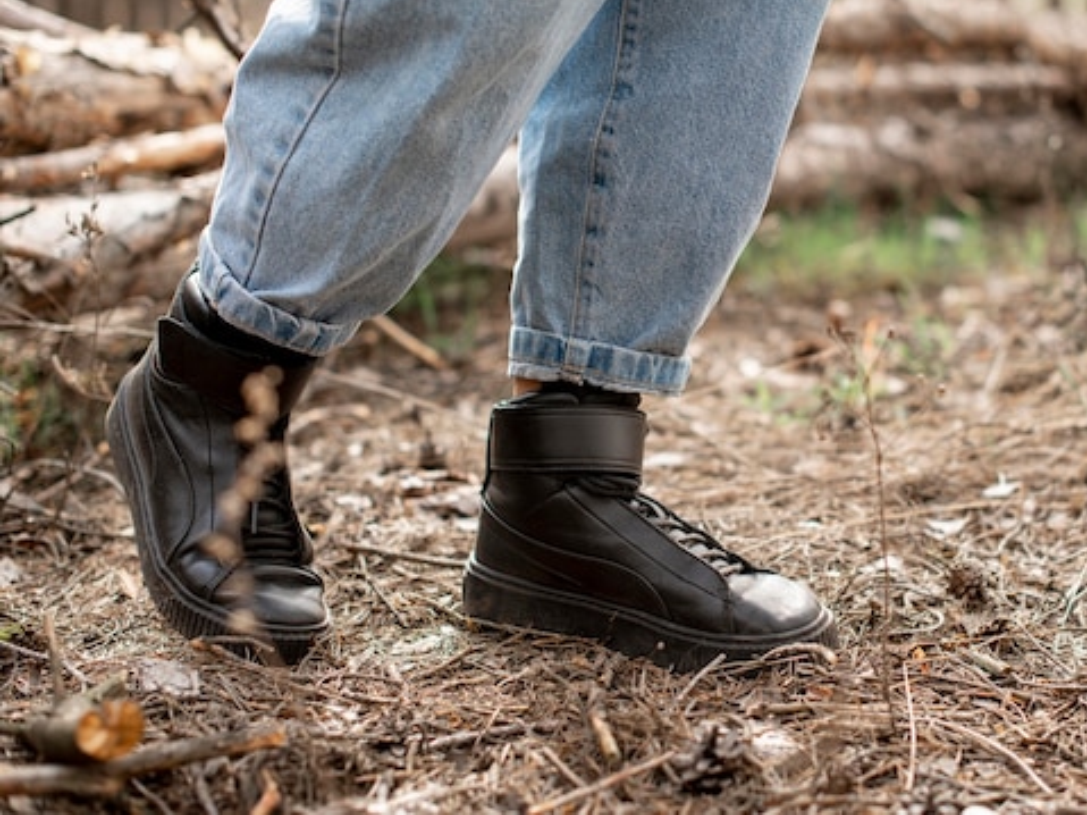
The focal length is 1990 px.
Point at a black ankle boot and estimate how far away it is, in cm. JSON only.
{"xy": [198, 473], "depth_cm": 149.8}
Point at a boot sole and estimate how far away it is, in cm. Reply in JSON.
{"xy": [618, 623], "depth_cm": 154.7}
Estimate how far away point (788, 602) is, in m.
1.530
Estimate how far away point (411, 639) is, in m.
1.578
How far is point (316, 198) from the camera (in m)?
1.364
